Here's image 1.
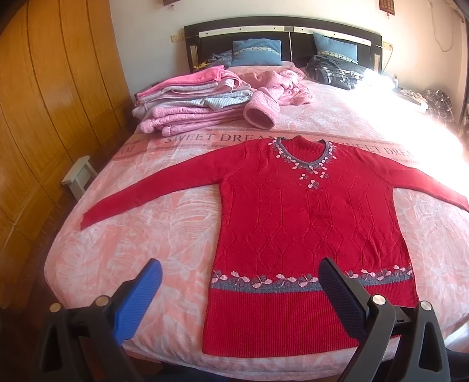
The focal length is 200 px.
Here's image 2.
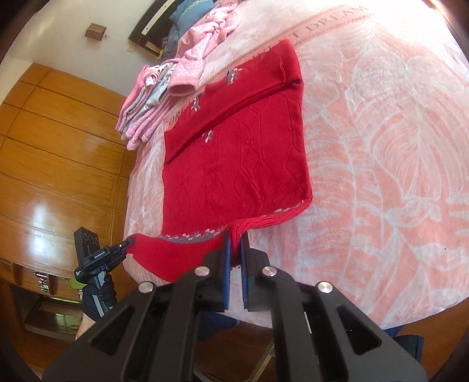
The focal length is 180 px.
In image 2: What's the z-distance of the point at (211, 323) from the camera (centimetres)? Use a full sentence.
Seen from the camera, the point at (211, 323) lies at a depth of 43.1cm.
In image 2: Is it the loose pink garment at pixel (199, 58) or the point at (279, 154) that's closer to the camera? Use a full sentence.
The loose pink garment at pixel (199, 58) and the point at (279, 154) differ in depth, and the closer of them is the point at (279, 154).
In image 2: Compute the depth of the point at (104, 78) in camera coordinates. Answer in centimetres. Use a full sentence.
Judging by eye, the point at (104, 78) is 152.4cm from the camera.
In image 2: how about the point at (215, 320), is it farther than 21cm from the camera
yes
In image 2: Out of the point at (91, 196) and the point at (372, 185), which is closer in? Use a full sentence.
Looking at the point at (91, 196) and the point at (372, 185), the camera sits closer to the point at (372, 185).
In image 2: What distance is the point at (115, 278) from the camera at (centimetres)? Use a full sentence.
The camera depth at the point at (115, 278) is 141.6cm.
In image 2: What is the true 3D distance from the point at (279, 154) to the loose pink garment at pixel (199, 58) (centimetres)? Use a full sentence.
Taking depth into account, the point at (279, 154) and the loose pink garment at pixel (199, 58) are 60.9cm apart.
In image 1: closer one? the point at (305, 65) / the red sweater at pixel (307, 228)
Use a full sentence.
Of the two, the point at (305, 65) and the red sweater at pixel (307, 228), the one nearest the camera is the red sweater at pixel (307, 228).
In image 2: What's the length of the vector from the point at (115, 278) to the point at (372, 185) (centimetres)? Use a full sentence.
A straight line from the point at (115, 278) to the point at (372, 185) would be 209.8cm long.
